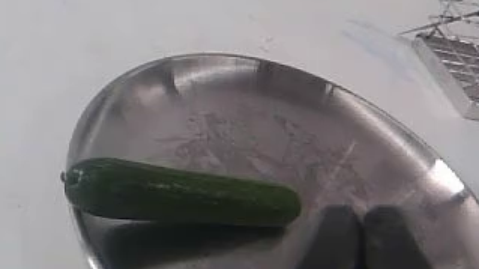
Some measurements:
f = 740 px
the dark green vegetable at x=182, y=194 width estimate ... 25 mm
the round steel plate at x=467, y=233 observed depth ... 442 mm
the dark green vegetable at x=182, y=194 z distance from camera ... 340 mm
